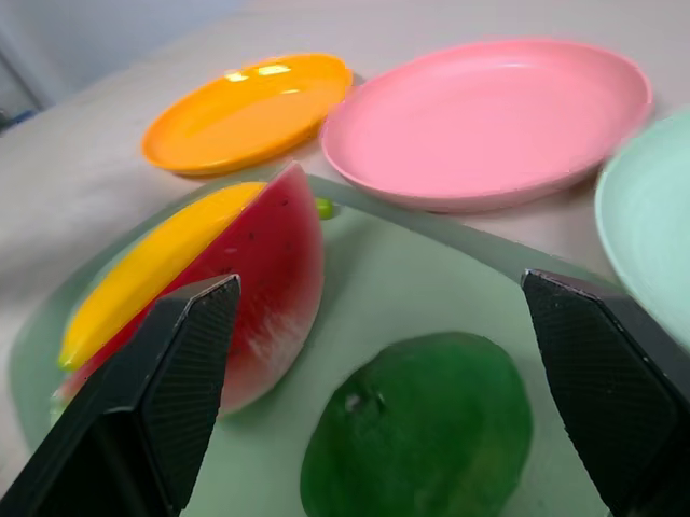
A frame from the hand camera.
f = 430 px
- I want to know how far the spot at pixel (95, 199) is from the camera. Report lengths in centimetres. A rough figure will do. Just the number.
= 37
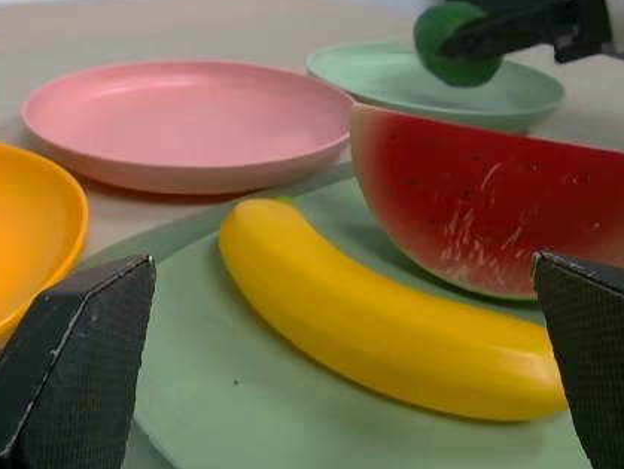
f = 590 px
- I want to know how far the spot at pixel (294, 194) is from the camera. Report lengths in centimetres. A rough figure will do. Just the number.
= 29
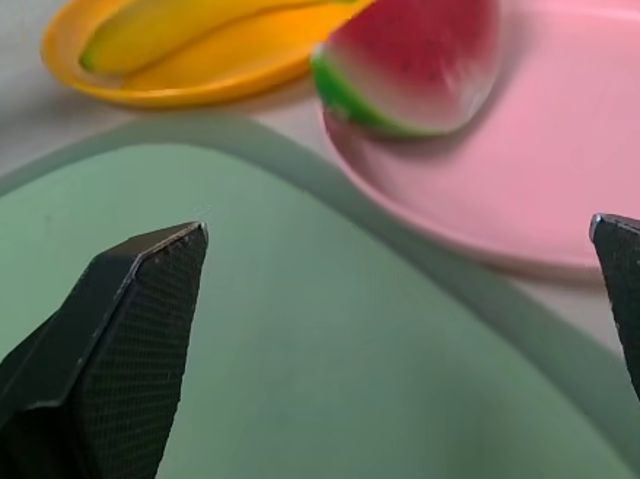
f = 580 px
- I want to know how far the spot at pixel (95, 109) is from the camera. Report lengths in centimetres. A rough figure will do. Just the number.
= 31
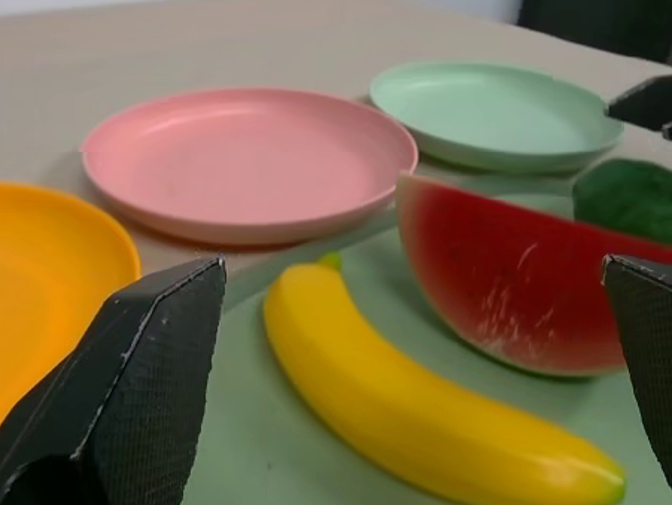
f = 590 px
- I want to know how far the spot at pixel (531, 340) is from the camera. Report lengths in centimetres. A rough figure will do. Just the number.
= 21
